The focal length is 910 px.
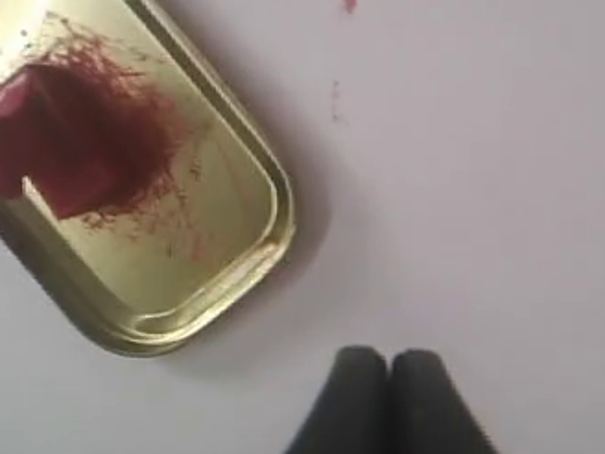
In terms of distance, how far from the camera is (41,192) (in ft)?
0.898

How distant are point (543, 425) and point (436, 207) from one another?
0.237 feet

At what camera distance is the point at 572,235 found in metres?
0.261

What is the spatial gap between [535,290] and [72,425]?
153mm

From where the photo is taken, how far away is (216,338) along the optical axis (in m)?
0.288

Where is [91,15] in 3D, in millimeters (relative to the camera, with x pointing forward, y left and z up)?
(290, 65, 66)

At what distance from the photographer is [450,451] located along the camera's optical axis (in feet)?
0.299

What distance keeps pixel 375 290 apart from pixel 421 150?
4.5 centimetres

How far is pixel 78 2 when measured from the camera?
0.952 ft

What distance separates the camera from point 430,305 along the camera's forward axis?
272mm

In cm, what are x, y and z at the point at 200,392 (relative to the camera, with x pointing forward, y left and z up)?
(29.0, 3.2, -5.2)

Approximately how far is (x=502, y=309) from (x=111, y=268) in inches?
4.82

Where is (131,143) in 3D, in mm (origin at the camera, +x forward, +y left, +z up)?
(289, 53, 26)

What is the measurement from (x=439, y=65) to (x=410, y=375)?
0.173 metres

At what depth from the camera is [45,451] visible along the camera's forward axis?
0.994ft

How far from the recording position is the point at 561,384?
0.265 metres

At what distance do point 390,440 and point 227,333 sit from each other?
0.189 m

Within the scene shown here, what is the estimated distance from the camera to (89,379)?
0.298 meters
